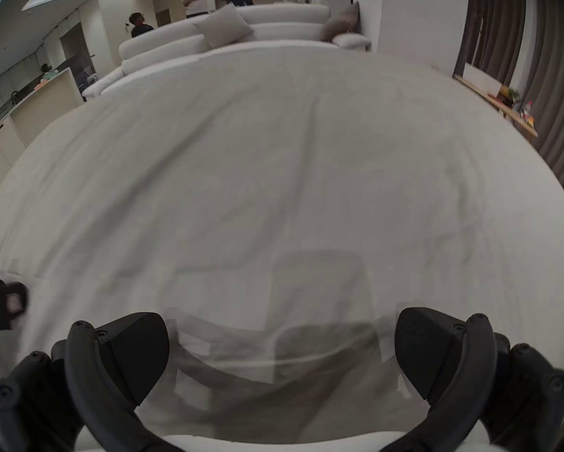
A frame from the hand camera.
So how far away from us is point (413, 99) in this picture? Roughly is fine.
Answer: Approx. 23 cm.
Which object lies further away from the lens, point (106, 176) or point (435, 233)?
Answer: Point (106, 176).
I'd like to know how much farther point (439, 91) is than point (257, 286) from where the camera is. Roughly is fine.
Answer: Approx. 19 cm.
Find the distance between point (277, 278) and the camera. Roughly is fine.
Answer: Approx. 10 cm.
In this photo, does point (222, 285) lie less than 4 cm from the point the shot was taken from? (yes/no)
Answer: No.
